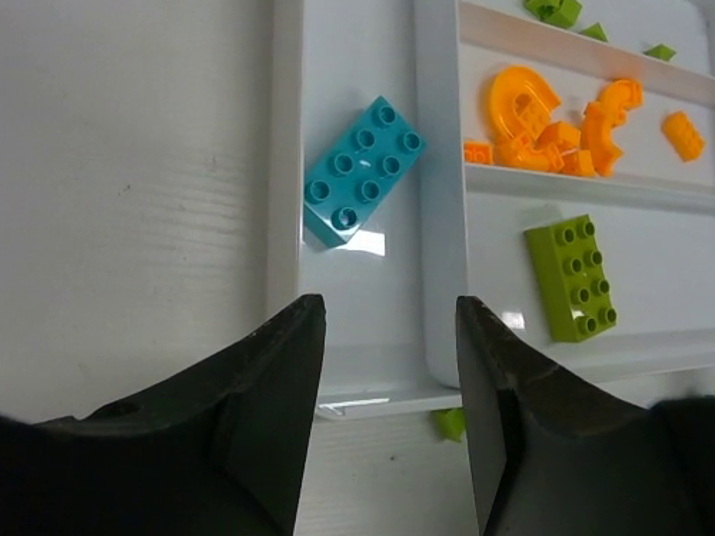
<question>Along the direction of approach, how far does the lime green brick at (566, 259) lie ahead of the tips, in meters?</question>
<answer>0.096 m.</answer>
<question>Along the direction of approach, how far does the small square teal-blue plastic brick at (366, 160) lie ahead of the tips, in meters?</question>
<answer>0.098 m.</answer>
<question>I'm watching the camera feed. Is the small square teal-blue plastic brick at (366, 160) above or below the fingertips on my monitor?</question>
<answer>Above.</answer>
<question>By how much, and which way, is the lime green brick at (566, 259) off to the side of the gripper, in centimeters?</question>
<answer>Right 8.3 cm.</answer>
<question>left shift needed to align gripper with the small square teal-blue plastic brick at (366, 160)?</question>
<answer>Yes.</answer>
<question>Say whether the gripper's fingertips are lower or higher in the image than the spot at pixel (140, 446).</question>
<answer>Higher.</answer>
